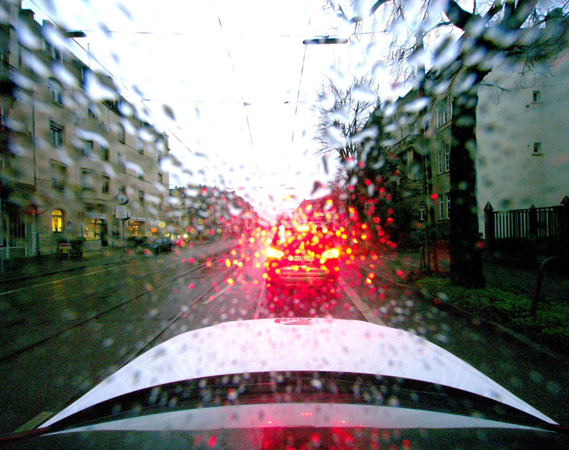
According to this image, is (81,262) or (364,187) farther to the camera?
(364,187)

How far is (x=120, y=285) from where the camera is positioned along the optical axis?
7.26 metres

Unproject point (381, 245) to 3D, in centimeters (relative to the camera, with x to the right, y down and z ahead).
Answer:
(836, 177, 1947)

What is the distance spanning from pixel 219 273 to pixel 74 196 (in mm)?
20286

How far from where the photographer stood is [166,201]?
37607mm

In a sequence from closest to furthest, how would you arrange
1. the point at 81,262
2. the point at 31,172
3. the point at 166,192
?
the point at 81,262 → the point at 31,172 → the point at 166,192

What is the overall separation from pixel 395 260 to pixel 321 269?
7265 millimetres

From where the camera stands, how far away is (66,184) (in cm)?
1987

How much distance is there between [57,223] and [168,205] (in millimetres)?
19308

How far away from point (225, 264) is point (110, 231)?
810 inches

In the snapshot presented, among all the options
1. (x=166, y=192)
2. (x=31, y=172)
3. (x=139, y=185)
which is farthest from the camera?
(x=166, y=192)

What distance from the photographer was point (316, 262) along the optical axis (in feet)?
17.0

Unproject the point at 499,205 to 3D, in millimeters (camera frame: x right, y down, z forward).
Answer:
(16010, -1396, 16833)

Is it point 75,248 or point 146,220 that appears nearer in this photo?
point 75,248

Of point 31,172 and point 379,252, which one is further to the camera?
point 31,172

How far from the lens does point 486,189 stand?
16.8 m

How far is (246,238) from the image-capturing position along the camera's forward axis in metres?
47.3

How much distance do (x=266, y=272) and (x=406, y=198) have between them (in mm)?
20739

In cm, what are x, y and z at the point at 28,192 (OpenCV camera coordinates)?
(-1807, -222, 1687)

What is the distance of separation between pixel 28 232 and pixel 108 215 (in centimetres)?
753

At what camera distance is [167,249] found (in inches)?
840

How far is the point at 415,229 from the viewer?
69.3 ft

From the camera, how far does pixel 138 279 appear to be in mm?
8020
